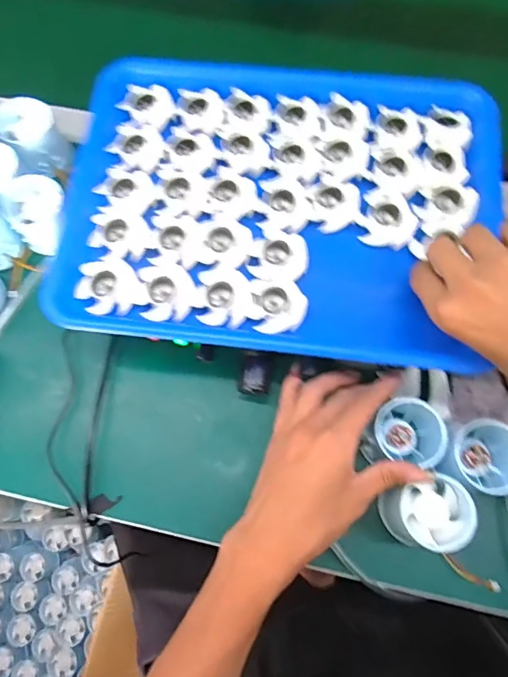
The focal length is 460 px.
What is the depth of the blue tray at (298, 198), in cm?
37.7
